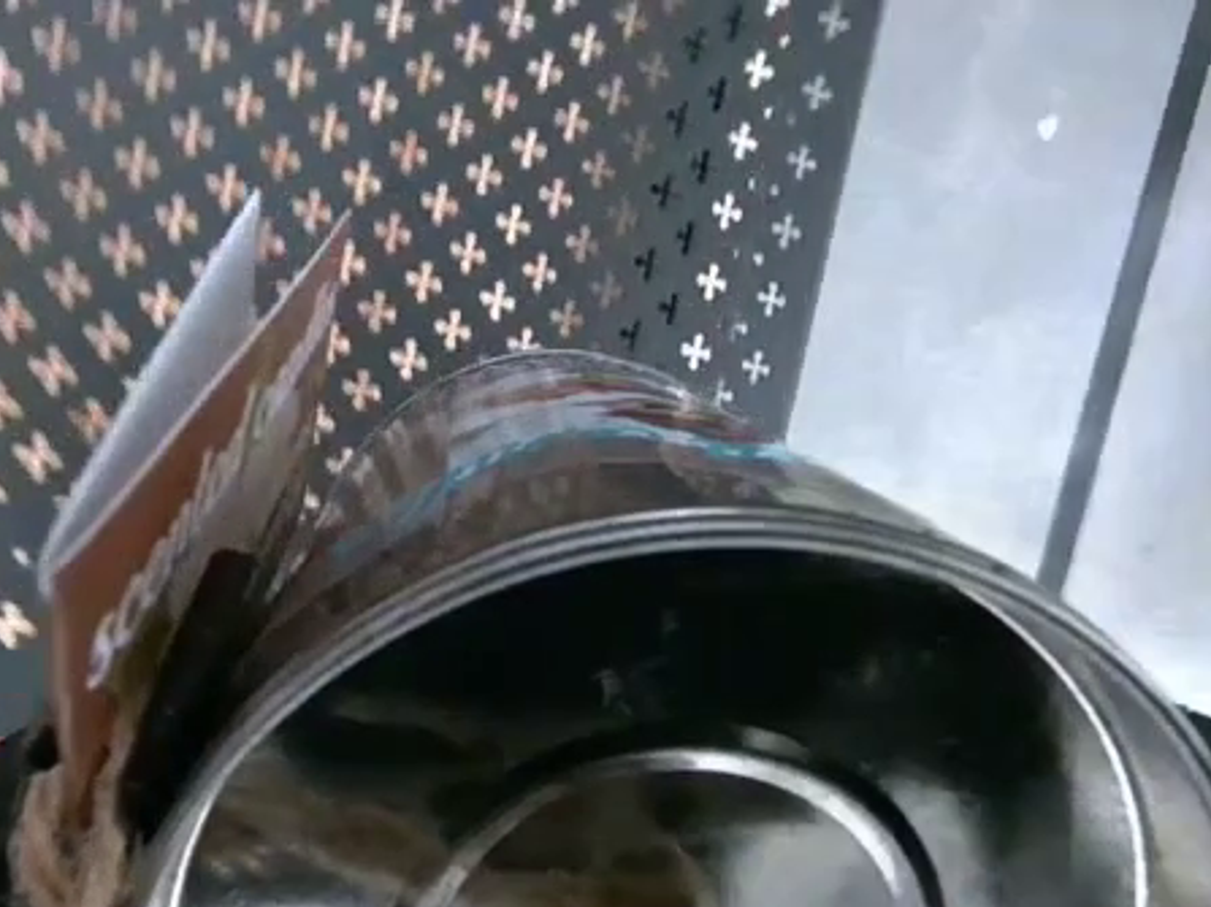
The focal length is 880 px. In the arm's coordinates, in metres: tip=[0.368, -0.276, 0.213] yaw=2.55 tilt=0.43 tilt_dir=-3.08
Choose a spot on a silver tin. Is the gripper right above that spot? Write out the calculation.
Silver tin: pixel (724, 732)
Spot straight below the gripper: (605, 637)
Offset right in the image ≈ -0.003 m
Offset up in the image ≈ -0.001 m
Image right, in the arm's axes = (cos(yaw), sin(yaw)) = (cos(2.55), sin(2.55)) = (-0.830, 0.558)
Image up, in the arm's axes = (-sin(yaw), cos(yaw)) = (-0.558, -0.830)
Move = offset right × image right + offset up × image up = -0.003 × (-0.830, 0.558) + (-0.001) × (-0.558, -0.830) = (0.003, -0.001) m
New position = tip + move = (0.368, -0.276) + (0.003, -0.001) = (0.371, -0.277) m
Length of the move = √(0.003² + (-0.001)²) = 0.003 m
Lined up (within 0.02 m)? 0.003 < 0.02, so yes
